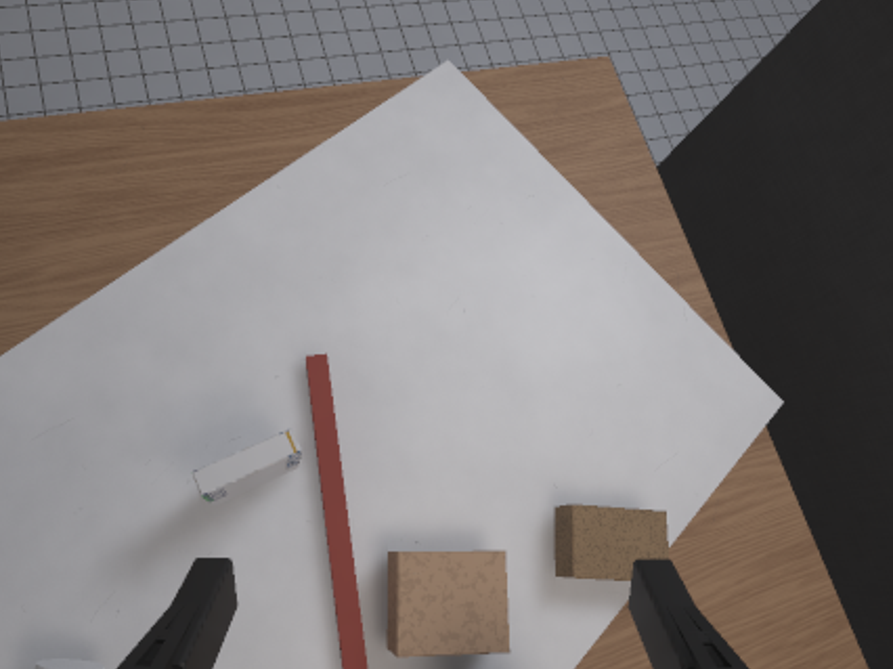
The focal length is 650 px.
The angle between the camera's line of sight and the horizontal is 67 deg.
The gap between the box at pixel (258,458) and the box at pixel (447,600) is 7.1 centimetres.
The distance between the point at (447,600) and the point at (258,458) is 12.6 centimetres.
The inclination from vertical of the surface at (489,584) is 90 deg.
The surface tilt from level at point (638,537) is 0 deg.
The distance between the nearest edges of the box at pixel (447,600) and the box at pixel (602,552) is 4.1 centimetres.
